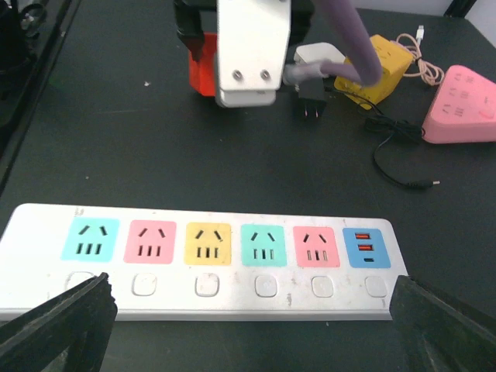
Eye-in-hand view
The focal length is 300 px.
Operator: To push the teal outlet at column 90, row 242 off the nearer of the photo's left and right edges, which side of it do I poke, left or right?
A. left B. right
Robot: B
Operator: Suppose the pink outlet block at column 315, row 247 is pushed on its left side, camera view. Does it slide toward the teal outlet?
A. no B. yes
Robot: A
